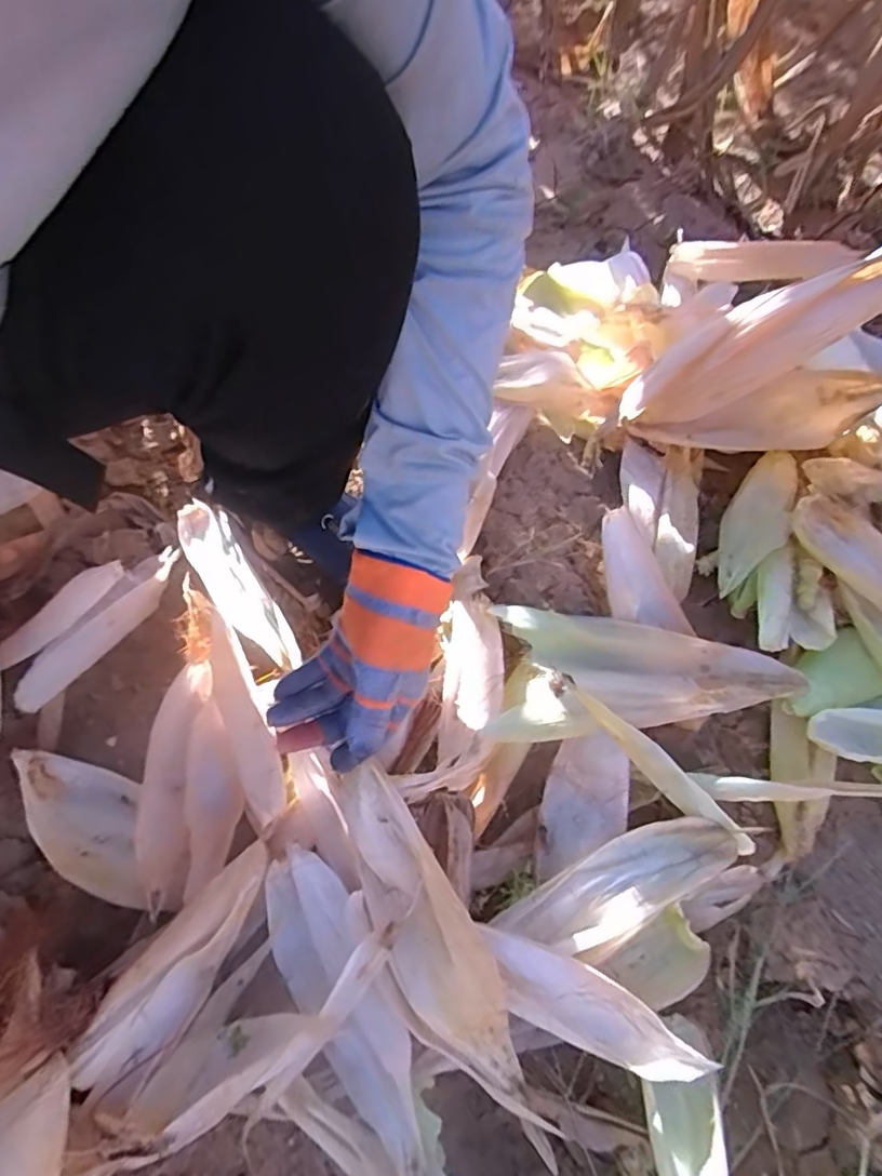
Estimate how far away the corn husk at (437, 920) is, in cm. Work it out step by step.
Opposite edges: (372, 762), (481, 1077)
True span ~ 23.6 cm
Span in pixels = sqrt((481 - 372)**2 + (1077 - 762)**2) = 333 px
Focal length ~ 600 px
Depth = focal length * true span / span in pixels = 600 * 23.6 / 333 = 42.5 cm
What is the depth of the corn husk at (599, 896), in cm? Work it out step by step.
Opposite edges: (535, 942), (716, 825)
True span ~ 16.1 cm
Span in pixels = sqrt((716 - 535)**2 + (942 - 825)**2) = 216 px
Depth = focal length * true span / span in pixels = 600 * 16.1 / 216 = 44.7 cm
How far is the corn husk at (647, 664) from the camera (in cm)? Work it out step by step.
Opposite edges: (514, 674), (805, 684)
True span ~ 23.9 cm
Span in pixels = sqrt((805 - 514)**2 + (684 - 674)**2) = 291 px
Depth = focal length * true span / span in pixels = 600 * 23.9 / 291 = 49.3 cm
